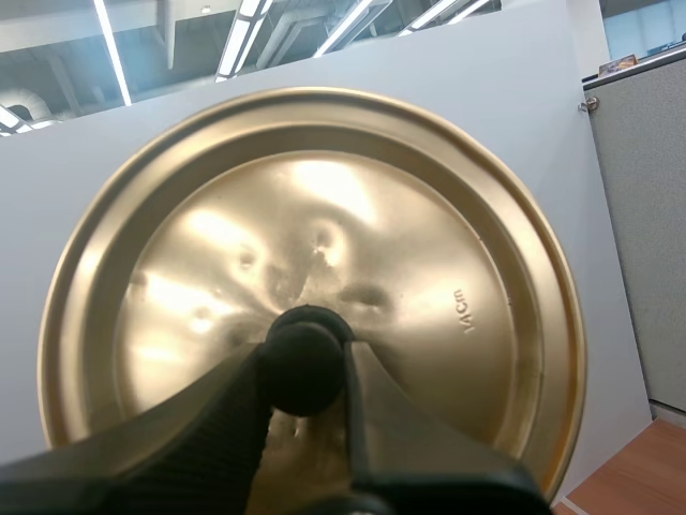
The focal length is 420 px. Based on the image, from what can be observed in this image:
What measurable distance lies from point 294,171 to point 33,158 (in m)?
0.346

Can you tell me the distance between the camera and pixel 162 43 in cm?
372.7

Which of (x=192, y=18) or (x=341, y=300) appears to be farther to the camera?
(x=192, y=18)

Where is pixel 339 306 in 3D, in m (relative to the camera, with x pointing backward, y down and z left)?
(-0.147, 0.017, 0.004)

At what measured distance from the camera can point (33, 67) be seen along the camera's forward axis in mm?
3437

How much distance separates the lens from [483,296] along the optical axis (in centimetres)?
14.8

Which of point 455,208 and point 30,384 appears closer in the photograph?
point 455,208

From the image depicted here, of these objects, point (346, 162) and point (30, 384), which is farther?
point (30, 384)

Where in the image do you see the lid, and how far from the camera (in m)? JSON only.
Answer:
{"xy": [428, 258], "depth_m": 0.150}

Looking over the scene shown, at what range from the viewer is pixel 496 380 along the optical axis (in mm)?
144

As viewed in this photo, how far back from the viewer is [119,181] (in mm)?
147

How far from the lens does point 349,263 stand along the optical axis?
15.0 cm

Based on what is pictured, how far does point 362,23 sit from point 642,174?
397.8 centimetres

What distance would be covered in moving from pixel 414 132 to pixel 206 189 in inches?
3.11

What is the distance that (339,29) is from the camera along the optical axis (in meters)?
4.033

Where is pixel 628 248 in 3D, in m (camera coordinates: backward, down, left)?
(-0.694, -0.014, -0.467)

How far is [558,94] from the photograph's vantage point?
0.626 metres

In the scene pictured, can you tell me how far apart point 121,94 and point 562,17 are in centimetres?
405.4
